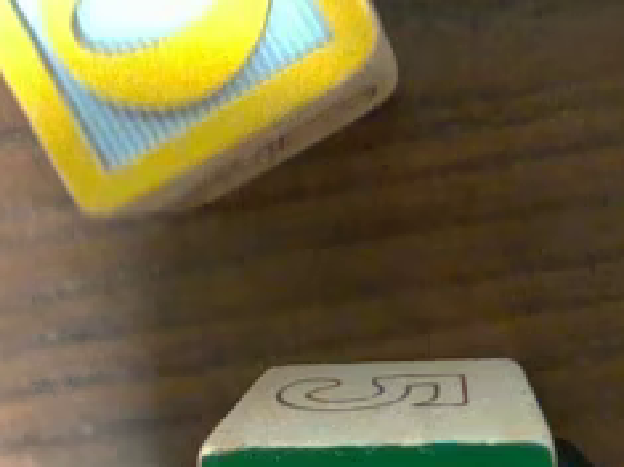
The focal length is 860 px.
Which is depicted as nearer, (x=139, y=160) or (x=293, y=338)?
(x=139, y=160)

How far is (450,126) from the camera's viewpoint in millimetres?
100

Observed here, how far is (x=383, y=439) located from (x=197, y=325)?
1.42 inches

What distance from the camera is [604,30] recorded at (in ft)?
0.316

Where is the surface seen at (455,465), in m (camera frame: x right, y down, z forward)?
(0.012, 0.020, 0.074)

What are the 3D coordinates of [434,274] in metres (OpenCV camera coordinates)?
(0.014, 0.005, 0.101)

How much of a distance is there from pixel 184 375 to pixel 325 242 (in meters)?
0.024

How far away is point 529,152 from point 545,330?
21 millimetres

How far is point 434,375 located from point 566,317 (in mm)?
18

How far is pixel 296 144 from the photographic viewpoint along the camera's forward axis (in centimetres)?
9.1

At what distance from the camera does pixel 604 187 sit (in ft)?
0.320

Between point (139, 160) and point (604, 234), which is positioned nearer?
point (139, 160)

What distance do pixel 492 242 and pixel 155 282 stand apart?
0.133 ft

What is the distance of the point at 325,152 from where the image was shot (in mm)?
102

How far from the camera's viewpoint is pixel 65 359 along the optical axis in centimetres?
10.8

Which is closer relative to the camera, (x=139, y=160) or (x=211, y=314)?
(x=139, y=160)

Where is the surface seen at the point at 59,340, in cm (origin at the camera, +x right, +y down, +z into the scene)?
(-3.1, 1.3, 10.8)

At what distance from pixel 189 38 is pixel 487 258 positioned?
1.79 inches

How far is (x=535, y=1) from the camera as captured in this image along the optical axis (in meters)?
0.097

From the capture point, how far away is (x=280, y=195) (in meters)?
0.103

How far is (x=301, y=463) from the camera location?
0.076 m
